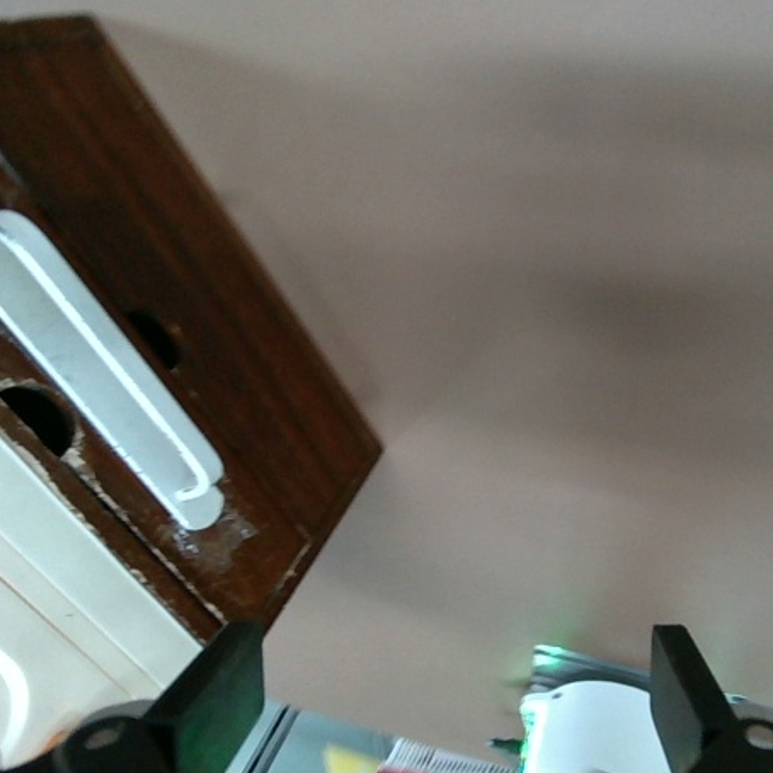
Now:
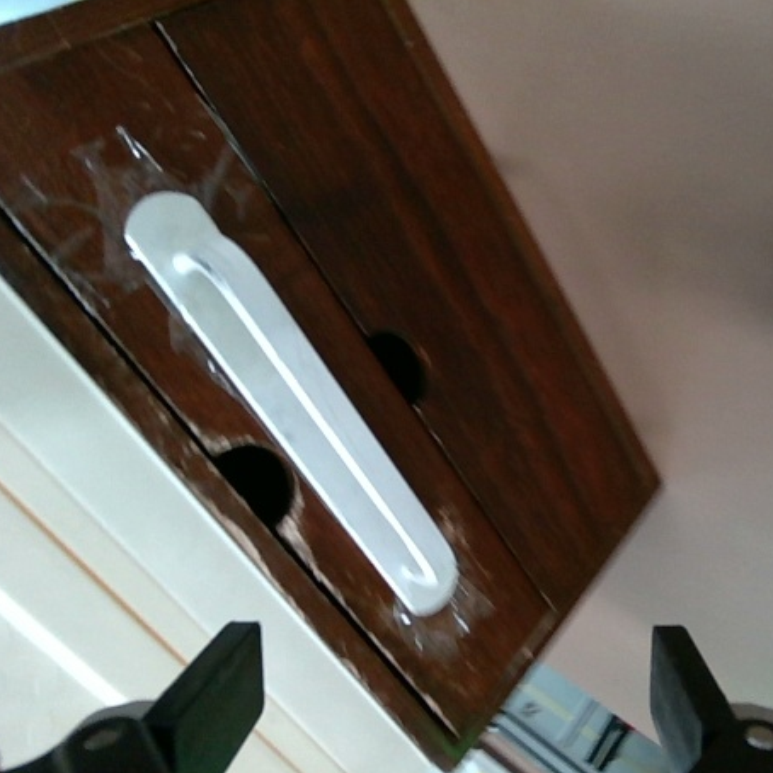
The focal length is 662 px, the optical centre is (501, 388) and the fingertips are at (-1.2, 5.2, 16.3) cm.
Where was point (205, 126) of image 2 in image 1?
out of view
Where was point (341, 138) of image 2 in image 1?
[90, 164]
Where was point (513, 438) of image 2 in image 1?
[257, 400]
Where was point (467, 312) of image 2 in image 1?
[208, 302]
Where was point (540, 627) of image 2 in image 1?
[301, 554]
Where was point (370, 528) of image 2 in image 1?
[145, 457]
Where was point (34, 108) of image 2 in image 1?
out of view
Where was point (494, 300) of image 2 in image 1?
[229, 294]
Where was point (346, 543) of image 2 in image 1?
[124, 470]
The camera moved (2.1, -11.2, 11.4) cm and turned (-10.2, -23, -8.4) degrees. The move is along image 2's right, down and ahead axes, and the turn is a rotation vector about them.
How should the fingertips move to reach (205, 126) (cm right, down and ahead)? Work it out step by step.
In image 1: out of view, so can't triangulate
Estimated depth: about 25.5 cm
Right of the camera = (x - centre x) * depth / focal length = (205 - 501) * 25.5 / 662 = -11.4 cm
Down from the camera = (y - centre y) * depth / focal length = (126 - 388) * 25.5 / 662 = -10.1 cm
Offset = (right, down, depth) - fingertips = (-11.4, -10.1, 25.5) - (-1.2, 5.2, 16.3) = (-10.2, -15.3, 9.2) cm
Between the fingers? no
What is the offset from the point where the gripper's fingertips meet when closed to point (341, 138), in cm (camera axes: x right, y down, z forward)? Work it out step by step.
In image 1: (90, 164)
Lens distortion: small
Corrected for the turn = (90, 164) rotated by (10.2, 23, 8.4) degrees = (421, 28)
Shift in y = 28 - 138 = -110 px
Pixels from centre = 28 - 388 = -360 px
Depth = (focal length * move down - pixels from centre * move ahead) / shift = (662 * (-11.2) - (-360) * 11.4) / (-110) = (-7414.4 - (-4104)) / (-110) = -3310.4 / (-110) = 30.1 cm
Right of the camera = (x - centre x) * depth / focal length = (341 - 501) * 30.1 / 662 = -7.3 cm
Down from the camera = (y - centre y) * depth / focal length = (138 - 388) * 30.1 / 662 = -11.4 cm
Offset = (right, down, depth) - fingertips = (-7.3, -11.4, 30.1) - (-1.2, 5.2, 16.3) = (-6.1, -16.6, 13.8) cm
Between the fingers? no
